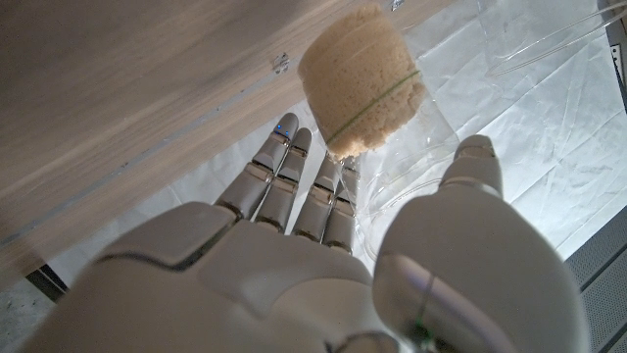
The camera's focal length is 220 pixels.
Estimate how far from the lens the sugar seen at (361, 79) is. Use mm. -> 104 mm
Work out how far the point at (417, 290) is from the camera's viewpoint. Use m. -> 0.046 m
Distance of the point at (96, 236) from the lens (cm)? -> 45.5 cm
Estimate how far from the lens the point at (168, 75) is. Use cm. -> 13.7 cm
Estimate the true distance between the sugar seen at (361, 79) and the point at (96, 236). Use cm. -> 61.5 cm
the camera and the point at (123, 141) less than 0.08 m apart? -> no
